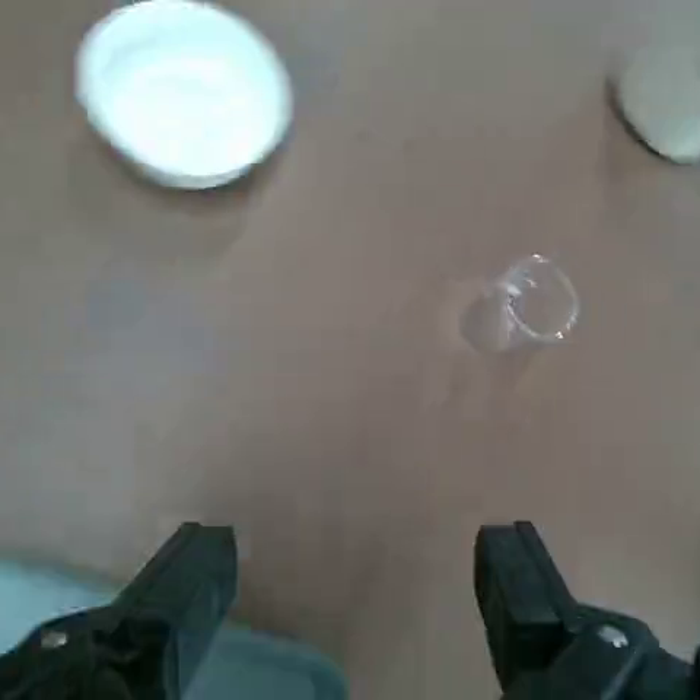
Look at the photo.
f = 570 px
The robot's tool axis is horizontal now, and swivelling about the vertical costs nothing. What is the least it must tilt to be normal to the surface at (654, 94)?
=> About 4°
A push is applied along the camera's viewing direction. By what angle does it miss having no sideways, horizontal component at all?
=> About 20°
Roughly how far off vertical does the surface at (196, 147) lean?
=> About 52°
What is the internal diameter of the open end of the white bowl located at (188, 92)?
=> About 11.3 cm
